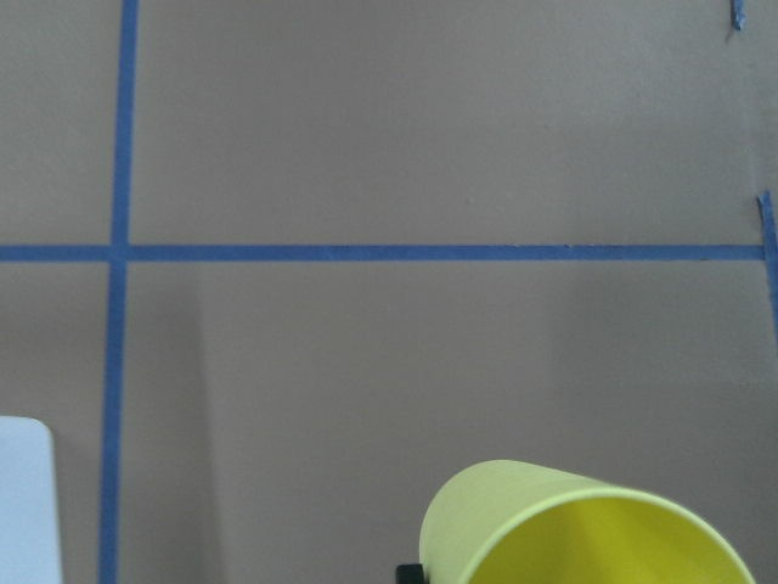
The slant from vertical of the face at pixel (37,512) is 88 degrees.
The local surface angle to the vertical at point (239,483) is 90 degrees.
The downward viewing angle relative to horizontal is 80 degrees.
